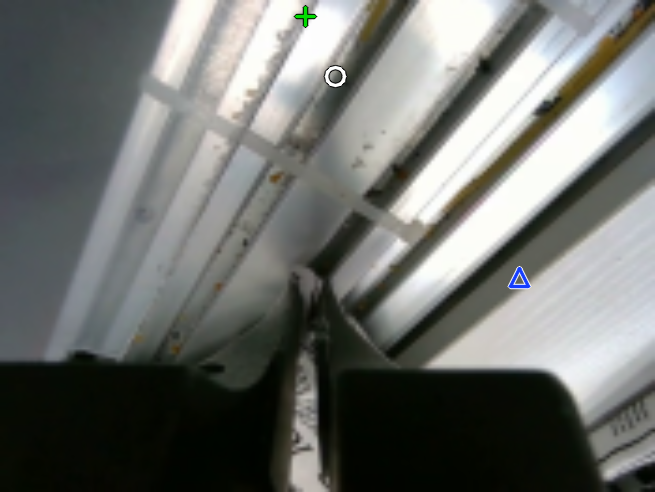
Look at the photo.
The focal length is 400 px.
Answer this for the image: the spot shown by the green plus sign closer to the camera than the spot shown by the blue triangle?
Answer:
yep
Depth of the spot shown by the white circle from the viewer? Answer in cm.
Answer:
10.7 centimeters
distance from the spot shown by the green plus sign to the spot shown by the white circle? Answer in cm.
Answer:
1.6 centimeters
